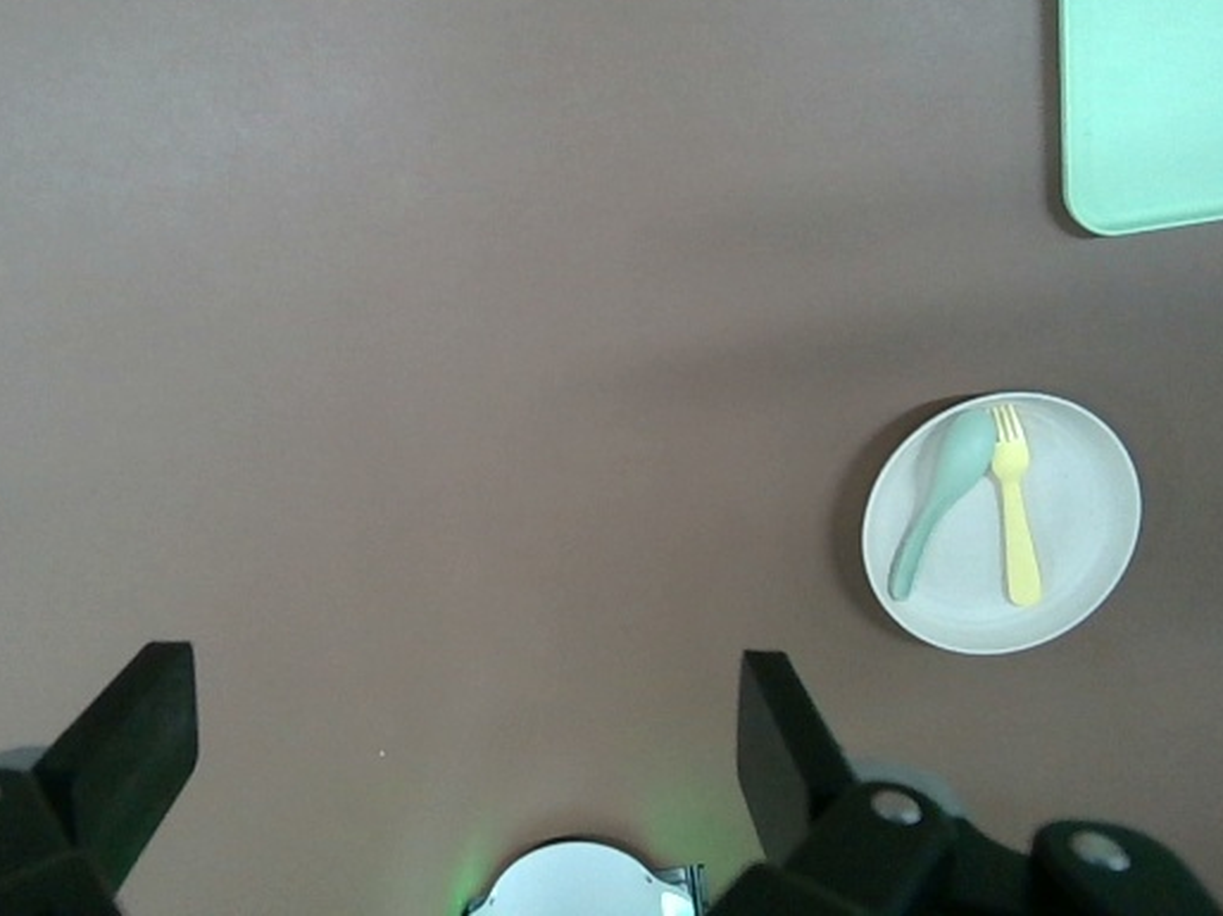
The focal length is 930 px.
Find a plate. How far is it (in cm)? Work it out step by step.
Pixel: (1086, 519)
Opposite edges: (862, 524), (1140, 524)
Size in the image = 1140 − 862 = 278 px
Actual size ≈ 20.0 cm
Distance from the camera = focal length × actual size / size in the image = 930 × 20.0 / 278 = 66.9 cm
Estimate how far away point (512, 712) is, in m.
0.70
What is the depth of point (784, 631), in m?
0.69
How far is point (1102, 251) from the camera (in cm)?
63.5
